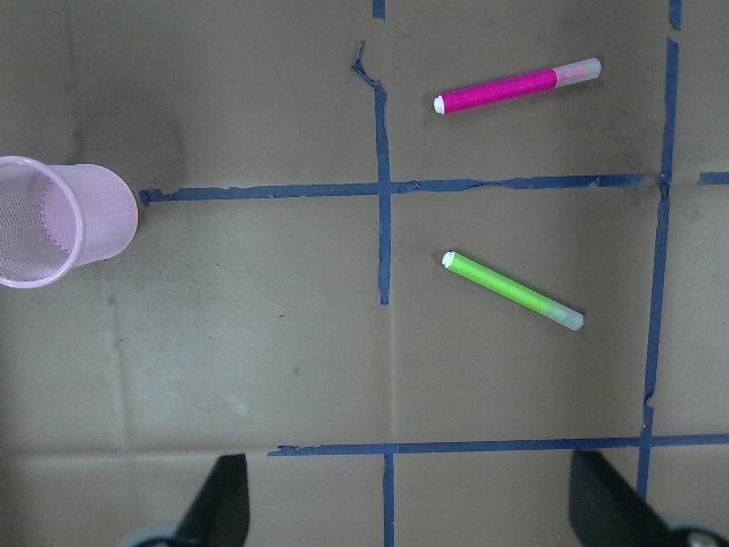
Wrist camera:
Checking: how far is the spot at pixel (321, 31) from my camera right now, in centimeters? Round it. About 43 cm
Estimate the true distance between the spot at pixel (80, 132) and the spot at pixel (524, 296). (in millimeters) About 400 mm
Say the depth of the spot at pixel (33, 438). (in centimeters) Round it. About 49 cm
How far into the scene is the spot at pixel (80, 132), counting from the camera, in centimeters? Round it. About 44 cm
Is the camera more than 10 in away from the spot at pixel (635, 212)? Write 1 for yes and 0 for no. 1
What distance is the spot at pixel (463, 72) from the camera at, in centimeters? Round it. About 43 cm
